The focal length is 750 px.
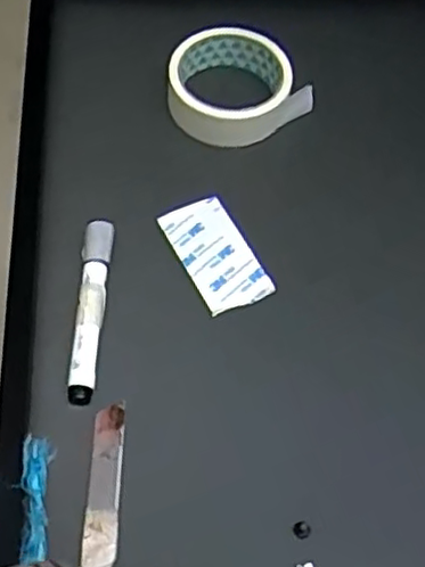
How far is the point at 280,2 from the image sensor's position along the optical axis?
711 mm

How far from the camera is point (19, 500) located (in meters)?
0.42

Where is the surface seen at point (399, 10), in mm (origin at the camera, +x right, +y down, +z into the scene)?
(169, -246, 706)

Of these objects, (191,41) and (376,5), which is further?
(376,5)

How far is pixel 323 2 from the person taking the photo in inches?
27.97

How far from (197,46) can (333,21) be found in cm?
16.8

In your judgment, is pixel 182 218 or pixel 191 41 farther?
pixel 191 41

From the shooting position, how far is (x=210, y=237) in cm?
54.0

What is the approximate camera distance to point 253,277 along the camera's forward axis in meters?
0.53

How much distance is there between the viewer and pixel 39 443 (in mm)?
443

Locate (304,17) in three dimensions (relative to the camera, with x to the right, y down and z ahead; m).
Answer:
(0.085, -0.244, 0.715)

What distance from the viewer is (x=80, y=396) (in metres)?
0.46

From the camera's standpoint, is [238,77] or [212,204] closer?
[212,204]

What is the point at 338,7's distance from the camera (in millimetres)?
710

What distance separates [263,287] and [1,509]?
22.6 cm

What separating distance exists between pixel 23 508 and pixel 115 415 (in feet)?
0.26

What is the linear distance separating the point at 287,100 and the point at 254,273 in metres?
0.15

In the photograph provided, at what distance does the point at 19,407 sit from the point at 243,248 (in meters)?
0.19

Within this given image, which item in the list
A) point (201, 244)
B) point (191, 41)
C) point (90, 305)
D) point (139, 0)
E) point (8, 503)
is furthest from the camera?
point (139, 0)

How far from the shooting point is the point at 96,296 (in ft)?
1.61

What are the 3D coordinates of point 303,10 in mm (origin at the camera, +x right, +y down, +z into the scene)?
(83, -249, 712)

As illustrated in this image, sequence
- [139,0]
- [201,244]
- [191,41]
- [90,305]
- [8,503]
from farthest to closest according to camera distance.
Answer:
[139,0]
[191,41]
[201,244]
[90,305]
[8,503]

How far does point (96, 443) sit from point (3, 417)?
0.06m
